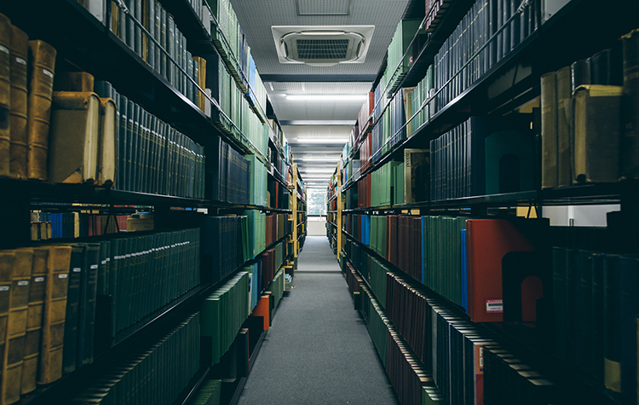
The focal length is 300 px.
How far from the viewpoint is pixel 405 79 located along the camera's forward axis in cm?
198

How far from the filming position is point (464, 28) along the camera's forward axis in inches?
47.8

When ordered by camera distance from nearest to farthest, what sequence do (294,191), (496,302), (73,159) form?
(73,159) → (496,302) → (294,191)

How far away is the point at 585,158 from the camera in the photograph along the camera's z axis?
58 cm

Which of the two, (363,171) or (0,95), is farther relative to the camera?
(363,171)

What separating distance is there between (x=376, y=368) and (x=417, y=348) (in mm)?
855

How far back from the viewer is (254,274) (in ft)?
8.00

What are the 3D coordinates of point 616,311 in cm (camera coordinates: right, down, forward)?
(55, 20, 56)

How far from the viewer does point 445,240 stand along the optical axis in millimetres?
1253

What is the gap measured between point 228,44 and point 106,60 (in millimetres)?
1076

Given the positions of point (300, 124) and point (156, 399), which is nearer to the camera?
point (156, 399)

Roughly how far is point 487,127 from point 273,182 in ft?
9.79

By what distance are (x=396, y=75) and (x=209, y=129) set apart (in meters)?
1.29

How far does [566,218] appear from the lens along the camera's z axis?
357 cm

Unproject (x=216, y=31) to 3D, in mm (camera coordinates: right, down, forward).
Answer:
(-540, -896, 1571)

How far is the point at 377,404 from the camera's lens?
5.98ft

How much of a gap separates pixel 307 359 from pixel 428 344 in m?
1.27

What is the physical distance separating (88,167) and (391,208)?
198 centimetres

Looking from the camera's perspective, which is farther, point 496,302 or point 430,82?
point 430,82

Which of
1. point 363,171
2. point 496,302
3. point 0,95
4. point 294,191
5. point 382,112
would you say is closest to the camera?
point 0,95

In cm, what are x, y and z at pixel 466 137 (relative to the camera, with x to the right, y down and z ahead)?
(56, -25, 114)

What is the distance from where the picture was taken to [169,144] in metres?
1.14

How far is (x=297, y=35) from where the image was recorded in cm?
272
